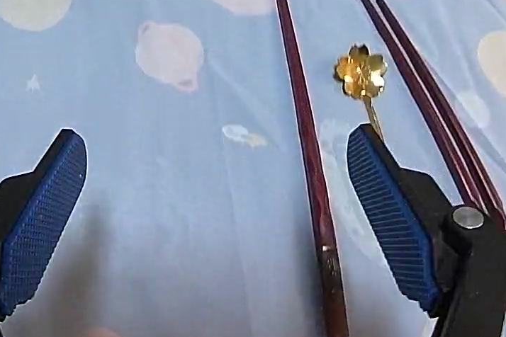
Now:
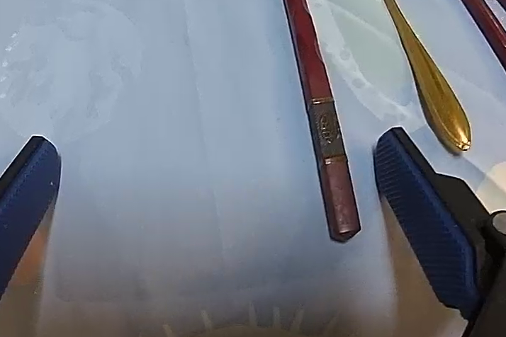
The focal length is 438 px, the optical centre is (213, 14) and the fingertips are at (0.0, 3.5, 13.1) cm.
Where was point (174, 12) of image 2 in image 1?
[219, 170]
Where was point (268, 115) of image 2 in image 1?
[289, 256]
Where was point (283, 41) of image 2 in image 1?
[303, 198]
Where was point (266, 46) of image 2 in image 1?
[290, 203]
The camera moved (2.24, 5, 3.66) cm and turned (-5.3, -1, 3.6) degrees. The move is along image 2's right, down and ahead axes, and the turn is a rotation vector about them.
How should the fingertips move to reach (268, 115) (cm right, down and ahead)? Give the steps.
In image 1: (289, 256)
Lens distortion: too large to triangulate
Estimated depth ~ 12.2 cm
Right of the camera = (x - centre x) * depth / focal length = (268 - 213) * 12.2 / 438 = 1.5 cm
Down from the camera = (y - centre y) * depth / focal length = (115 - 14) * 12.2 / 438 = 2.8 cm
Offset = (right, down, depth) - fingertips = (1.5, 2.8, 12.2) - (0.0, 3.5, 13.1) = (1.5, -0.7, -0.9) cm
Would closing now pinch that exact spot? yes
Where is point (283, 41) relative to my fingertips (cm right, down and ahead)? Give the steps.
In image 1: (303, 198)
Lens distortion: too large to triangulate
Estimated depth ~ 13.8 cm
Right of the camera = (x - centre x) * depth / focal length = (283 - 213) * 13.8 / 438 = 2.2 cm
Down from the camera = (y - centre y) * depth / focal length = (41 - 14) * 13.8 / 438 = 0.9 cm
Offset = (right, down, depth) - fingertips = (2.2, 0.9, 13.8) - (0.0, 3.5, 13.1) = (2.2, -2.6, 0.7) cm
Would closing now pinch that exact spot? no
